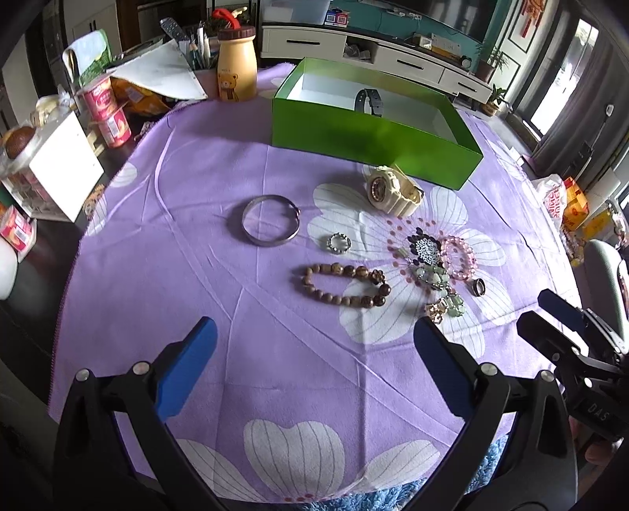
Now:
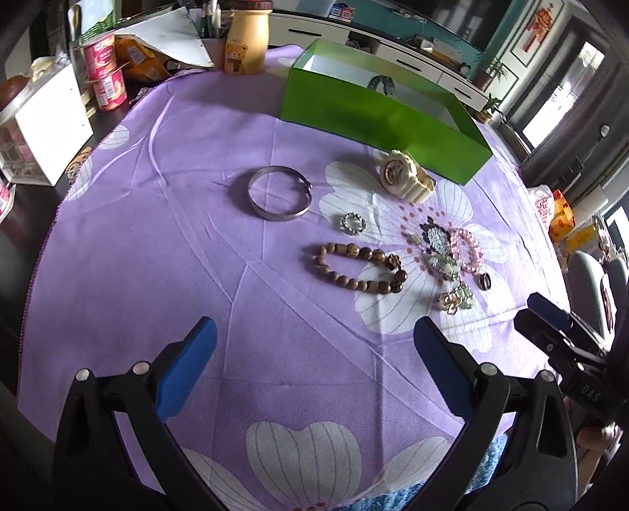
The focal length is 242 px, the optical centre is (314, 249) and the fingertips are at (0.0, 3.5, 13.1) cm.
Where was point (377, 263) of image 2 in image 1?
[361, 279]
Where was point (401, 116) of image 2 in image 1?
[387, 131]
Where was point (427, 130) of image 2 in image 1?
[415, 140]
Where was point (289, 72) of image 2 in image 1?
[274, 103]
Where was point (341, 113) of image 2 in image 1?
[328, 135]
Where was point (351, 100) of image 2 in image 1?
[336, 123]
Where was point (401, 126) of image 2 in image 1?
[389, 140]
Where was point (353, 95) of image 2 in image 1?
[337, 118]
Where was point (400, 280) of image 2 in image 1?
[383, 294]
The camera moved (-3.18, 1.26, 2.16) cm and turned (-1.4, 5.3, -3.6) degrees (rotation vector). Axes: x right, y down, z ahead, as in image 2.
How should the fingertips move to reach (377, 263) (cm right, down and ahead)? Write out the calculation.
In image 1: (361, 279)
Lens distortion: small
Corrected for the turn = (361, 279) rotated by (1.4, -5.3, 3.6) degrees = (336, 275)
Disparity in x = 336 - 377 = -41 px
Pixels from centre = 336 - 314 = 22 px
Depth = (focal length × move right - pixels from centre × move ahead) / disparity = (242 × (-3.18) - 22 × 2.16) / (-41) = (-769.56 - 47.52) / (-41) = -817.08 / (-41) = 19.9 cm
Right of the camera = (x - centre x) × depth / focal length = (377 - 314) × 19.9 / 242 = 5.2 cm
Down from the camera = (y - centre y) × depth / focal length = (263 - 249) × 19.9 / 242 = 1.2 cm
Offset = (right, down, depth) - fingertips = (5.2, 1.2, 19.9) - (0.0, 3.5, 13.1) = (5.2, -2.3, 6.8) cm
Between the fingers? no
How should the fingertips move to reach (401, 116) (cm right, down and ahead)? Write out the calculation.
In image 1: (387, 131)
Lens distortion: too large to triangulate
Depth by eye ≈ 23.4 cm
Right of the camera ≈ 9.9 cm
Down from the camera ≈ -15.1 cm
Offset = (right, down, depth) - fingertips = (9.9, -15.1, 23.4) - (0.0, 3.5, 13.1) = (9.9, -18.6, 10.3) cm
Between the fingers? no
